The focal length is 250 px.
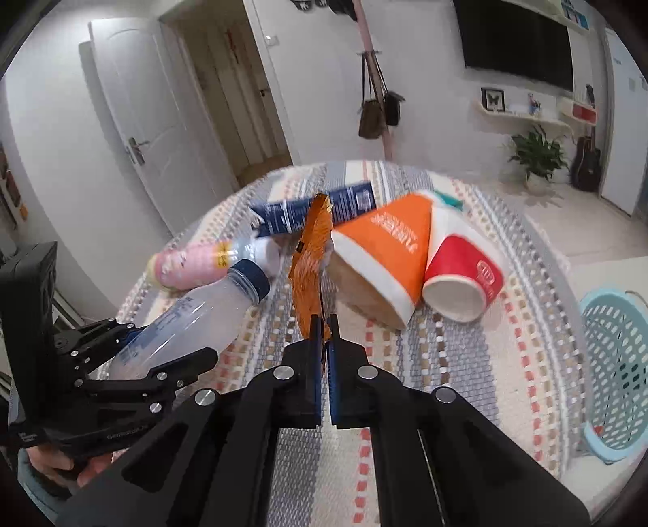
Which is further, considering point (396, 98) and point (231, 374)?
point (396, 98)

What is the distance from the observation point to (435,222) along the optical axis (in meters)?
0.183

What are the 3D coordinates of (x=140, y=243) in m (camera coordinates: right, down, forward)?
(-1.058, -0.116, 1.146)

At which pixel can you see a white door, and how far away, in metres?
(137, 129), 0.974 metres

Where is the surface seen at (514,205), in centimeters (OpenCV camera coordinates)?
(128.9, -39.4, 130.7)

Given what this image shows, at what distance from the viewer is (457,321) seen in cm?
17.3

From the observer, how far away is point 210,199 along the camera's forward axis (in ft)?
6.125

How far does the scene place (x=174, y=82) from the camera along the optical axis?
48.84 inches

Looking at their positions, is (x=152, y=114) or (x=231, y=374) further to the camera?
(x=152, y=114)

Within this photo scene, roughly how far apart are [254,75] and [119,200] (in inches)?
92.01

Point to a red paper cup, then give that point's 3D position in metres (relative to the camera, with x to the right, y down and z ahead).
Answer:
(462, 280), at (0.089, 0.011, 0.144)

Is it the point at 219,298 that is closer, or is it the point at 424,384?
the point at 424,384

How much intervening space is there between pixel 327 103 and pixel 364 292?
1640mm

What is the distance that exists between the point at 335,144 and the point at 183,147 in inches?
44.22

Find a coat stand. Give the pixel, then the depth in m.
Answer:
(372, 81), 1.098 m

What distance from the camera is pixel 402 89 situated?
1.275 meters

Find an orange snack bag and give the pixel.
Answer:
(309, 259)

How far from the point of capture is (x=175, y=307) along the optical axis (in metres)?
0.161

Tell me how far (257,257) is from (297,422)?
0.178 meters

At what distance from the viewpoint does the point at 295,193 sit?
37.3 centimetres

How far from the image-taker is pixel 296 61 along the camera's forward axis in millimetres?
1213

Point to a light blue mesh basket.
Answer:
[615, 364]

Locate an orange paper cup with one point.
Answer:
(384,259)
